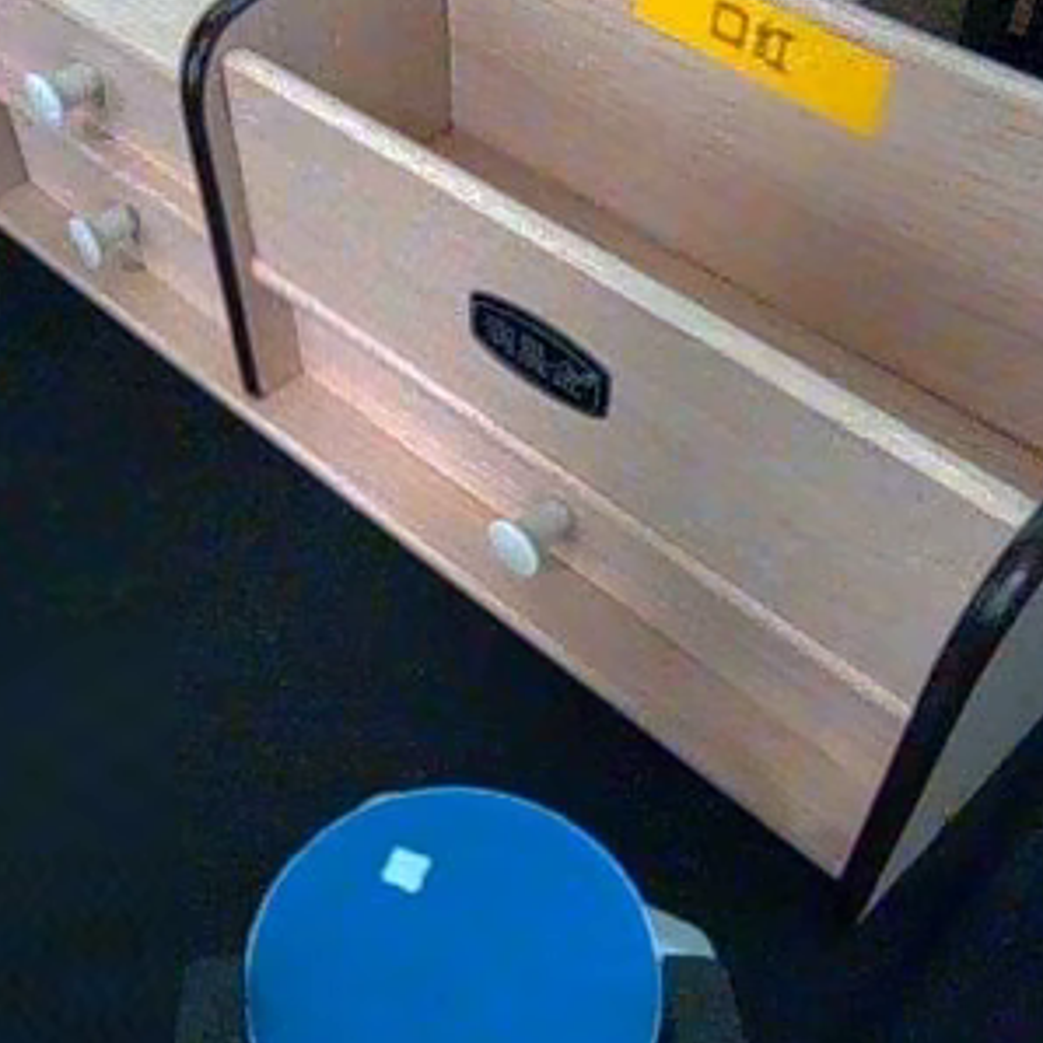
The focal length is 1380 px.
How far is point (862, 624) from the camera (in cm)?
20.2
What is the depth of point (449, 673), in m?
0.269
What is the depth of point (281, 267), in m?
0.273
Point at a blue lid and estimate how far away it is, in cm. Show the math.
Pixel: (449, 967)
Edge pixels: (246, 990), (659, 990)
Size in the image = 659 − 246 = 413 px
Actual size ≈ 4.5 cm
Distance from the camera = focal length × actual size ÷ size in the image = 1380 × 4.5 ÷ 413 = 15.0 cm
